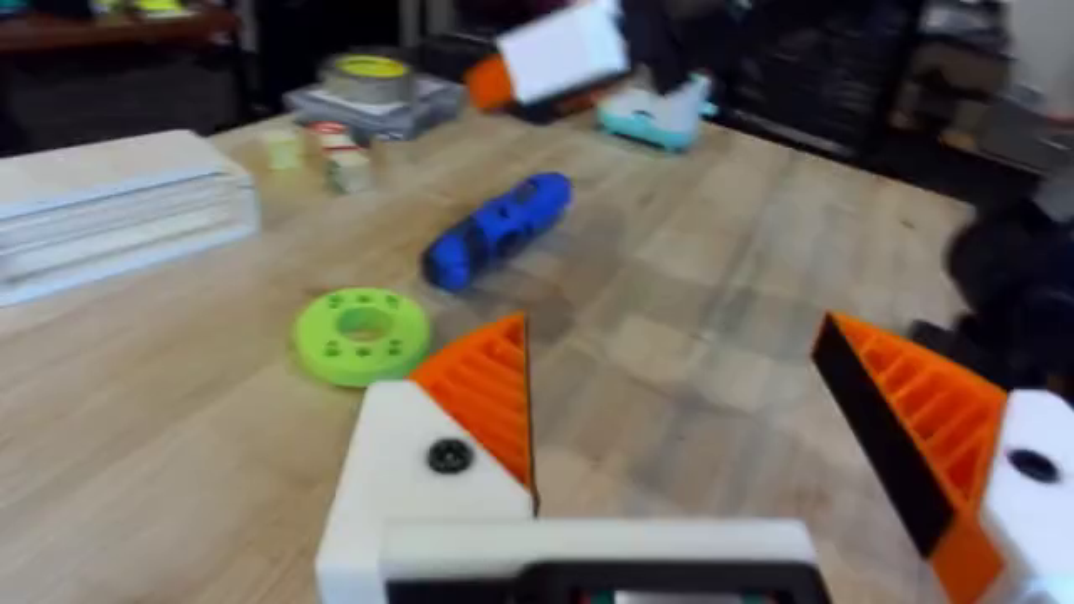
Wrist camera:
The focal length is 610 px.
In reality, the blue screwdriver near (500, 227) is 5 centimetres wide.
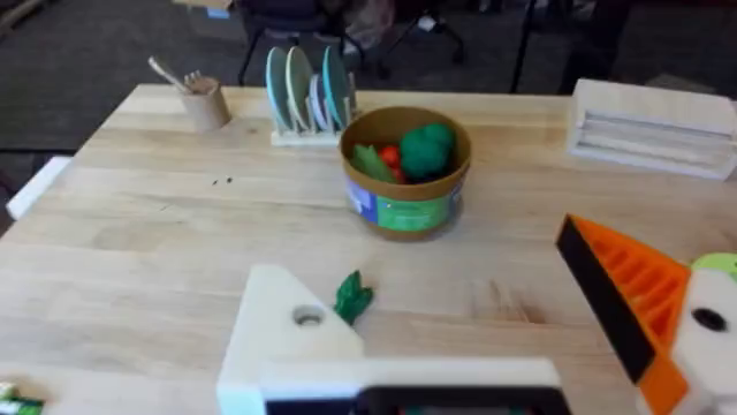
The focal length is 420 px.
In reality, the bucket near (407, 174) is 12 centimetres wide.
